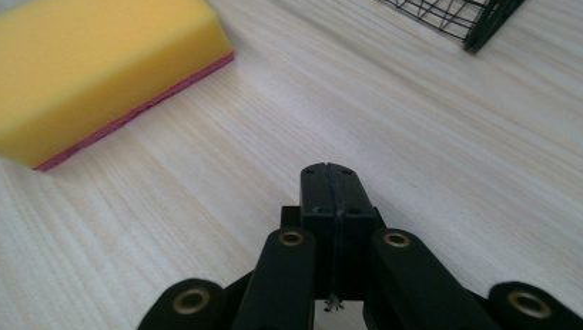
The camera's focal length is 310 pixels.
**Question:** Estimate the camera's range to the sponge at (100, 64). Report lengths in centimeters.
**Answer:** 13.1 centimeters

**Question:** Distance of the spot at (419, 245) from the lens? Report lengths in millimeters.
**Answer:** 67 millimeters

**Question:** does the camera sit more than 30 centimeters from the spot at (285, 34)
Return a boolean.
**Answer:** false

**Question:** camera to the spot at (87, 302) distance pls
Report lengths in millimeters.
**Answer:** 123 millimeters

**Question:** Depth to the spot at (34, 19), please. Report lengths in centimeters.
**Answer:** 14.6 centimeters

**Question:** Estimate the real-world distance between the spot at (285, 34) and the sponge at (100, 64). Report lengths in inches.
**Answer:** 3.6 inches

